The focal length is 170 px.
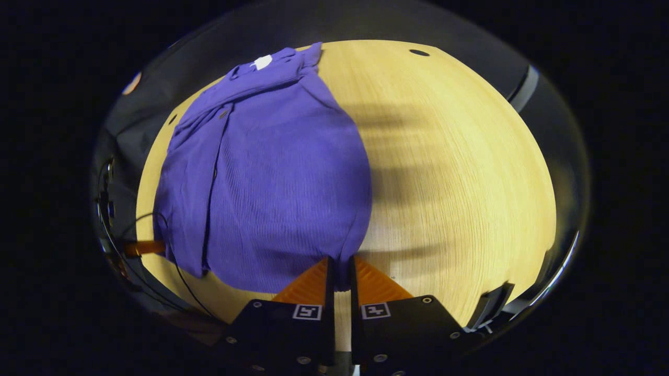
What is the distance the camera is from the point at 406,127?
0.165 meters

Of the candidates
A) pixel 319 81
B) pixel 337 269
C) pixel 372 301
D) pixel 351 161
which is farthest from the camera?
pixel 319 81

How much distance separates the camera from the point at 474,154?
5.68 inches

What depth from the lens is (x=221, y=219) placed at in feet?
0.512

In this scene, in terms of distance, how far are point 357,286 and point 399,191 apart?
0.332ft

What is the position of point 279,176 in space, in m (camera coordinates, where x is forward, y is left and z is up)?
(0.158, 0.056, 0.019)

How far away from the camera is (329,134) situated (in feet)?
0.531

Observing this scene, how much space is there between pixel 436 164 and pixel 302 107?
17.4cm

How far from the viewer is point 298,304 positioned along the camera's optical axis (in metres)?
0.068

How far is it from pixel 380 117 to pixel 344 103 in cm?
5.3

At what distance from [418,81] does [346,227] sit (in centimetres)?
27.4

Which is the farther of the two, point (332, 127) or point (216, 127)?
point (216, 127)

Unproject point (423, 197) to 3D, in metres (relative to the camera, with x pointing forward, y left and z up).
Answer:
(0.143, -0.083, -0.005)

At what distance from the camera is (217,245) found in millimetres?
149

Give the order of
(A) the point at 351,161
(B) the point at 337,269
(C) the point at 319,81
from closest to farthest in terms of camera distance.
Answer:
(B) the point at 337,269, (A) the point at 351,161, (C) the point at 319,81

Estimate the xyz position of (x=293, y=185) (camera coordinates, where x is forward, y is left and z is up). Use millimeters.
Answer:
(153, 40, 9)

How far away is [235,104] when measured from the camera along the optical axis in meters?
0.209

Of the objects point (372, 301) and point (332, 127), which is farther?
point (332, 127)

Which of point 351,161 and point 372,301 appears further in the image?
point 351,161

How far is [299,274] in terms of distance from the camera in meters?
0.136

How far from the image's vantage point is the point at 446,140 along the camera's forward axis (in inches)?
6.07

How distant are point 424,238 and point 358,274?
0.240 feet

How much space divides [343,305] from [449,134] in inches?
9.60
